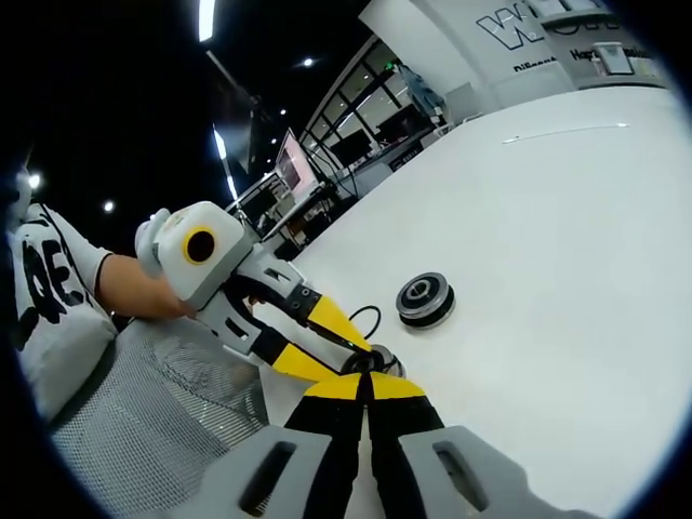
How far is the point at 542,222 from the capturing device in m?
0.144

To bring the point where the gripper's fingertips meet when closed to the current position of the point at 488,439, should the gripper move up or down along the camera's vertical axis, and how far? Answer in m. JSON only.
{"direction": "down", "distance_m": 0.017}

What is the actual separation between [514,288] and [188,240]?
221 mm

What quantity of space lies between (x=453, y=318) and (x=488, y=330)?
2.9 centimetres

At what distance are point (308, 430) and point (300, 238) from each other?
379.3cm

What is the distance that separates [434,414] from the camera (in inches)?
2.48

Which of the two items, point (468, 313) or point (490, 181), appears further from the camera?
point (490, 181)

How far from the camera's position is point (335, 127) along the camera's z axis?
406.4 cm

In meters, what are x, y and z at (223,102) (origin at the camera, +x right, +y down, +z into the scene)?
(-0.471, -0.580, 0.554)

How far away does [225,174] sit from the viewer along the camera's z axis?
375.5 cm

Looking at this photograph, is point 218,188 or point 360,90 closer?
point 360,90

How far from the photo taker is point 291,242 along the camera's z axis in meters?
3.650

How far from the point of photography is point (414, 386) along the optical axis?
0.285 feet

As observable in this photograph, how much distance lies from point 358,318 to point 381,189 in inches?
20.90

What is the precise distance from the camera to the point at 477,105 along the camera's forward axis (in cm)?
161.0

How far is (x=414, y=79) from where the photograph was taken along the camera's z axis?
1.717 m

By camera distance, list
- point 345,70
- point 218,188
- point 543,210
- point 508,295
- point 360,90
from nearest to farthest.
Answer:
1. point 508,295
2. point 543,210
3. point 345,70
4. point 360,90
5. point 218,188

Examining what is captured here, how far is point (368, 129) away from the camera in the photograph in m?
3.692

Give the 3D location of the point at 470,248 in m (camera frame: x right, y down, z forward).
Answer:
(0.105, -0.016, 0.190)

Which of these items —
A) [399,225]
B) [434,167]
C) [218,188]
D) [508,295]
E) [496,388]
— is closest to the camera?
[496,388]

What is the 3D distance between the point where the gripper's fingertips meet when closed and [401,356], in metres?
0.036

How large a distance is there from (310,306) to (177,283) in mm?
101

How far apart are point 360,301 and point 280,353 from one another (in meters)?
0.122

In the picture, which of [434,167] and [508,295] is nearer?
[508,295]

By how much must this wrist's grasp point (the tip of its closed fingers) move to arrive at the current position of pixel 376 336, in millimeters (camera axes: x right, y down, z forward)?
(13, -3, 56)

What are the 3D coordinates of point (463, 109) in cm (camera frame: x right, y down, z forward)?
(109.3, -158.6, 174.3)

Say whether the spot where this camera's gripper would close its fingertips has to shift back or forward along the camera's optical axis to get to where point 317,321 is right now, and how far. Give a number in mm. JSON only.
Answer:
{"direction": "forward", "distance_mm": 23}
